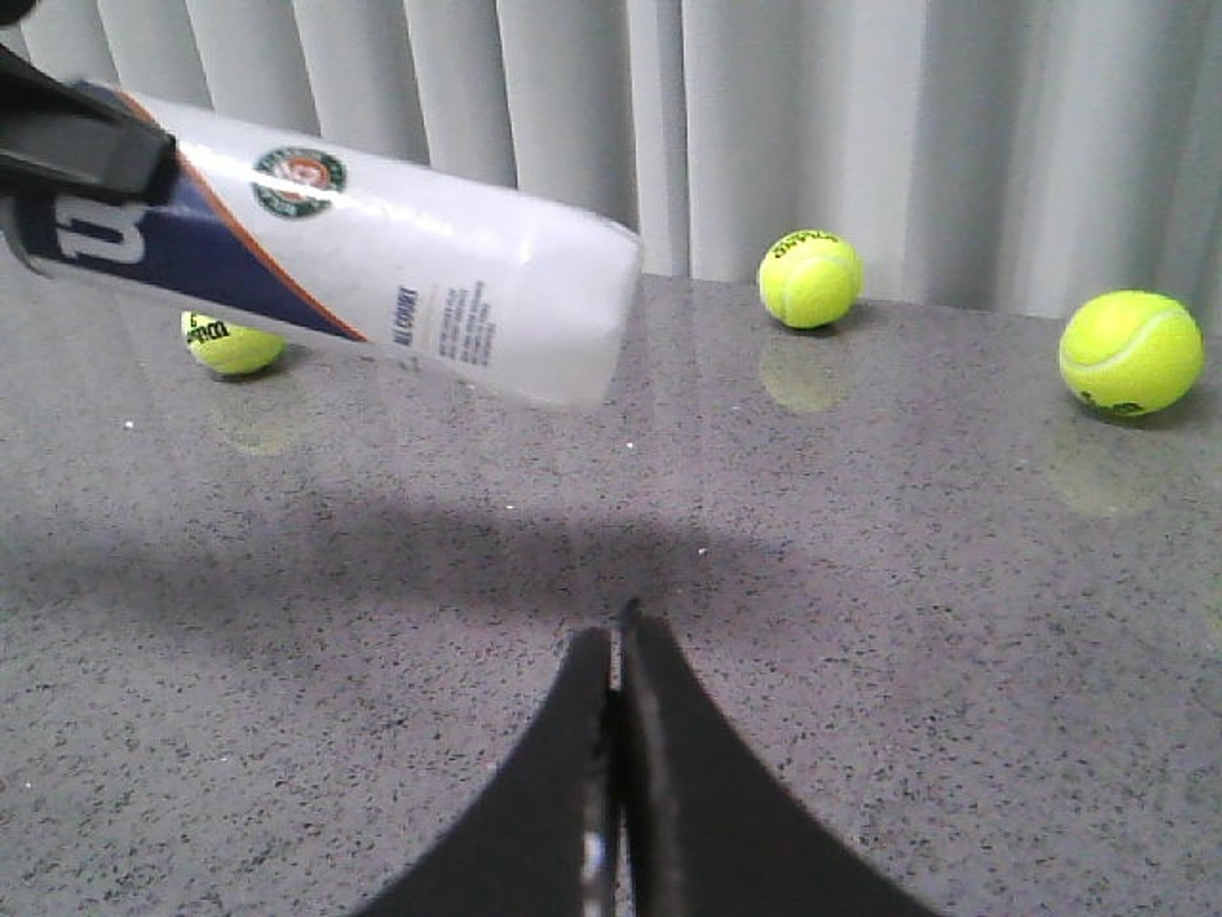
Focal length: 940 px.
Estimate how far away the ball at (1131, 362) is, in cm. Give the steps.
Actual span ≈ 6.5 cm
Edge pixels: (1131, 291), (1131, 415)
Span in pixels = 415 - 291 = 124 px
Distance from the camera = focal length × actual span / span in pixels = 940 × 6.5 / 124 = 49.3 cm
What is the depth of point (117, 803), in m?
0.337
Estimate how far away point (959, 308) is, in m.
0.671
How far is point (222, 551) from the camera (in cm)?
47.1
